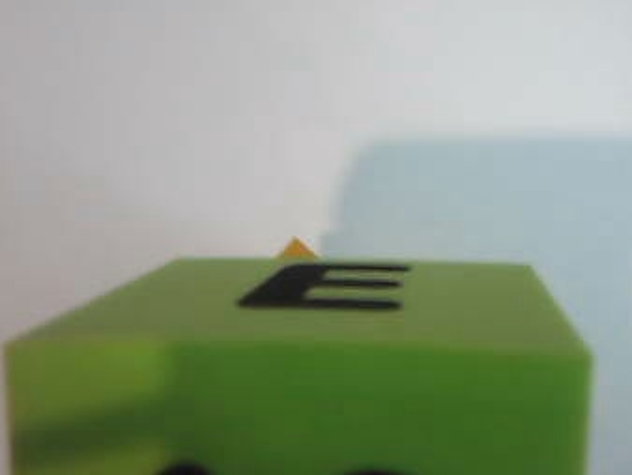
How far from the camera would you say pixel <195, 163> is? -> Approximately 225 millimetres.
What depth would a depth sensor at the camera report for pixel <322, 236>? -> Approximately 215 millimetres.
Find any block and give the pixel. -> <301, 459>
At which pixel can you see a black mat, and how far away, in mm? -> I'd need a view that shows the black mat, and this one doesn't.
